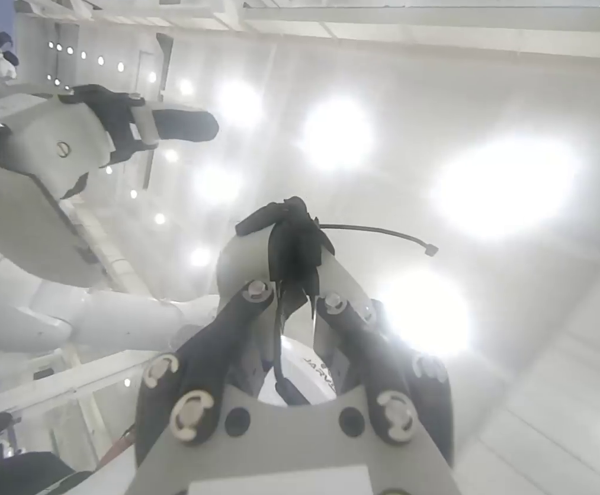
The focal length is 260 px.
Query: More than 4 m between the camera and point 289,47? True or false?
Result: true
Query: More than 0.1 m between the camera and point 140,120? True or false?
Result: true
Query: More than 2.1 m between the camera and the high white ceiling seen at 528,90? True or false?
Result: true
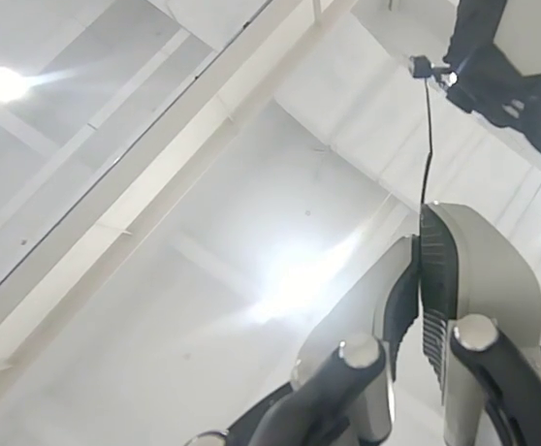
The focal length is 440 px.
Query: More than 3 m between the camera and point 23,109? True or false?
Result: true
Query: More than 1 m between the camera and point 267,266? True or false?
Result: true
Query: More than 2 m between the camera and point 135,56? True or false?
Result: true
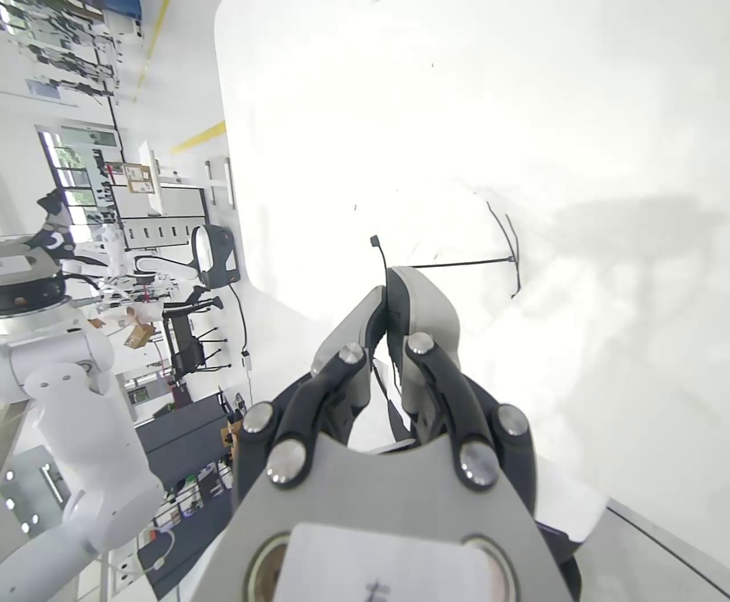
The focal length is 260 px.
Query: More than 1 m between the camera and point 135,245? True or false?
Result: true
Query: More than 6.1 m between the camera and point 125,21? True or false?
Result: false
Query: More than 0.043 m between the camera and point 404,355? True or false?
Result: true
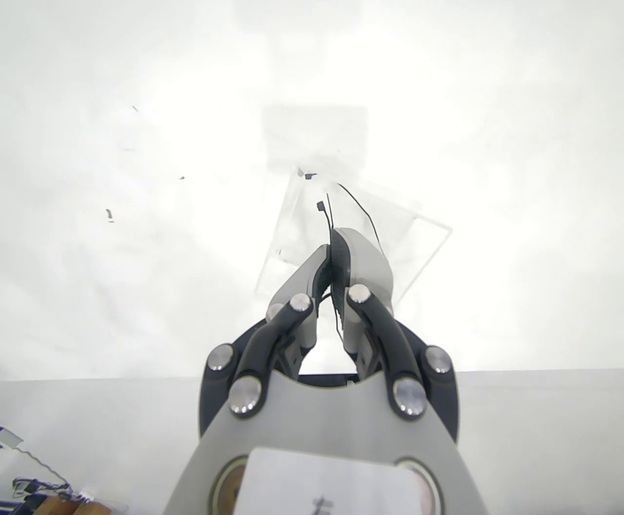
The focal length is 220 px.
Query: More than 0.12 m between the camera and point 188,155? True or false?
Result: true
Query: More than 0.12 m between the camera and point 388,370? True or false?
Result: false
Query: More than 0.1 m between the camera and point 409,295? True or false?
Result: true
